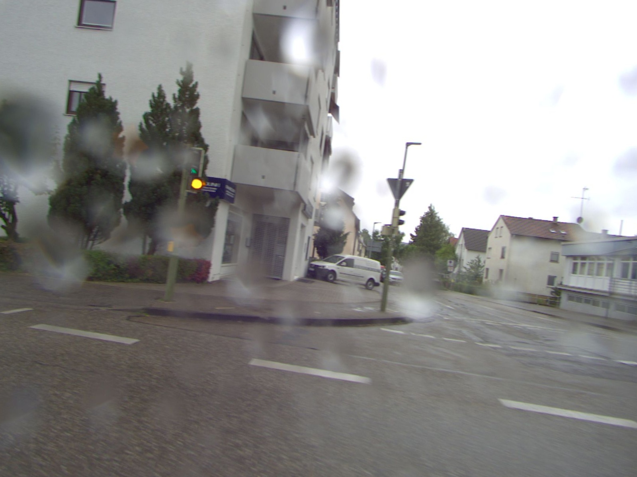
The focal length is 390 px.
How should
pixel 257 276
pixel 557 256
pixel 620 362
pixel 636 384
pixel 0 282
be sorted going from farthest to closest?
pixel 557 256, pixel 257 276, pixel 620 362, pixel 0 282, pixel 636 384

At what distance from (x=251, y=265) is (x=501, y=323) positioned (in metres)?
9.79

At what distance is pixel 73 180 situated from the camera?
8636 mm

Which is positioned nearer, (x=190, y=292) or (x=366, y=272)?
(x=190, y=292)

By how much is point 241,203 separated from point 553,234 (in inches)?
1825

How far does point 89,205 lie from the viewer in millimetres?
8865

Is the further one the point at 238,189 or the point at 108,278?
the point at 238,189

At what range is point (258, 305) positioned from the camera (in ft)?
29.1

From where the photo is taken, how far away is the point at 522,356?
7.91 metres

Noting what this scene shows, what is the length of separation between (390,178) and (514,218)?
46.7 m

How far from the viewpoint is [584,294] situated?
1279 inches

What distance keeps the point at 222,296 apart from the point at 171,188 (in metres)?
3.06

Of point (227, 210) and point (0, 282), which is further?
point (227, 210)

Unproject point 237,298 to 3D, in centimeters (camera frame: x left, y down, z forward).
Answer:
(193, 138, 926)

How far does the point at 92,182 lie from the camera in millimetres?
8753

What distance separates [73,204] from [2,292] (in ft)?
8.31

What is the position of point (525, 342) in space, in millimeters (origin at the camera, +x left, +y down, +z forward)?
(-5179, 2502, 9930)

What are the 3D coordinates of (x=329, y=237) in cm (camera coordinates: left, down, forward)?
(-65, -6, 2515)

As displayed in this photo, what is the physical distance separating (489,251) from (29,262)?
56869mm

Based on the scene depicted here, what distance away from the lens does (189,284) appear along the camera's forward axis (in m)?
10.4

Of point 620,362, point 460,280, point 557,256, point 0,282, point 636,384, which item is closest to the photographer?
point 636,384

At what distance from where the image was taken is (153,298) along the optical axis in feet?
26.0

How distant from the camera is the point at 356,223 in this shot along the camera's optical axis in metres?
50.0
